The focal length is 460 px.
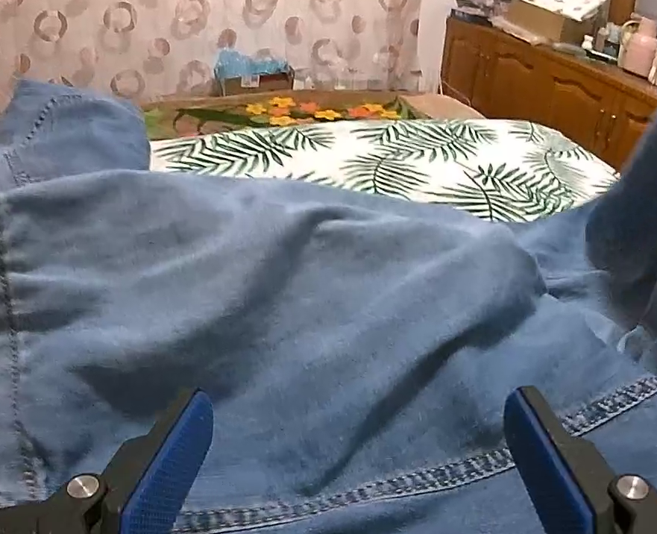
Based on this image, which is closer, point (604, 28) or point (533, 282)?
point (533, 282)

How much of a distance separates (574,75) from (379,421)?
1.626 meters

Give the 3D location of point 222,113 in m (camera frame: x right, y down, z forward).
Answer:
(-0.297, -0.425, 1.216)

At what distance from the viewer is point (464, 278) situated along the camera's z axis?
19.2cm

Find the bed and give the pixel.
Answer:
[406, 154]

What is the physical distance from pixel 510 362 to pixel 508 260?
5.0 centimetres

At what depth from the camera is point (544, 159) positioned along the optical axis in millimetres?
437

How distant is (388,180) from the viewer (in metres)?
0.367

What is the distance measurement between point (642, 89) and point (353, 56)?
1.248 m

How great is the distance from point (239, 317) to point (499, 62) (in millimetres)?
1911

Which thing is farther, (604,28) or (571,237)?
(604,28)

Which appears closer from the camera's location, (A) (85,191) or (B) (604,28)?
(A) (85,191)

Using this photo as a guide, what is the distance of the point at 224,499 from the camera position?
132 millimetres

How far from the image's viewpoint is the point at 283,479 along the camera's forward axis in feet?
0.468

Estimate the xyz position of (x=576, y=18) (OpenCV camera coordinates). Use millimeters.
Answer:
(922, -955, 1384)

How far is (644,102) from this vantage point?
1.110 m

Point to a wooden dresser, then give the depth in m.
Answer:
(548,83), 1.475 m

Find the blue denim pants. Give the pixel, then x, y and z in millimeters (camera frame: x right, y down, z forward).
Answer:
[294, 314], at (-13, 19, 181)

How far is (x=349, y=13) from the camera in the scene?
181.3 cm

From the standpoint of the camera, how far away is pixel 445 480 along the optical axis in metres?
0.145
